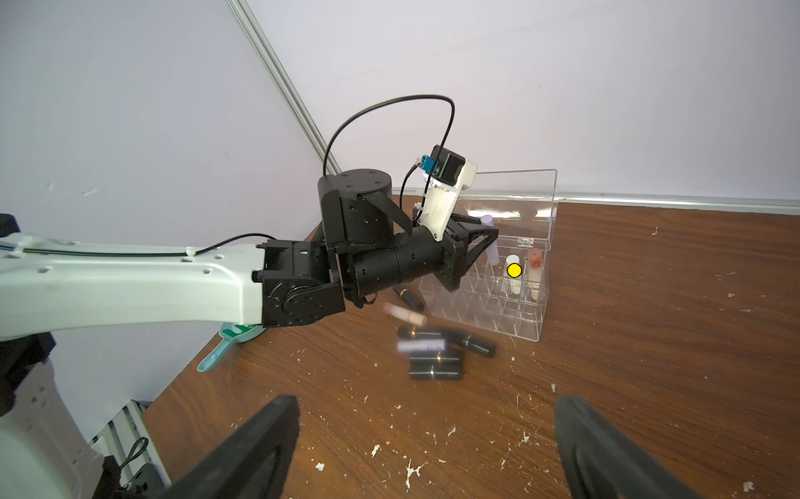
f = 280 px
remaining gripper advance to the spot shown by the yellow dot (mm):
296
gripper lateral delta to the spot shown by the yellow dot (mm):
right: 145
